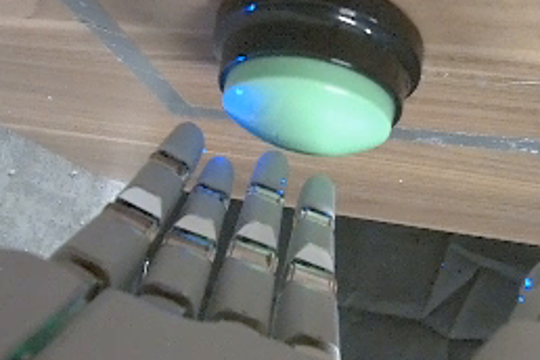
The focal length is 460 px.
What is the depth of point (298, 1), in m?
0.151
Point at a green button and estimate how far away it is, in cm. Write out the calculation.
Pixel: (304, 101)
Endpoints: (225, 89), (392, 122)
Span in the image = √((392 − 225)² + (122 − 89)²) = 170 px
Real span ≈ 6.2 cm
Depth = focal length × real span / span in the image = 460 × 6.2 / 170 = 16.8 cm
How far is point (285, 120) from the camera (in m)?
0.178
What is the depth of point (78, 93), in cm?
30.7
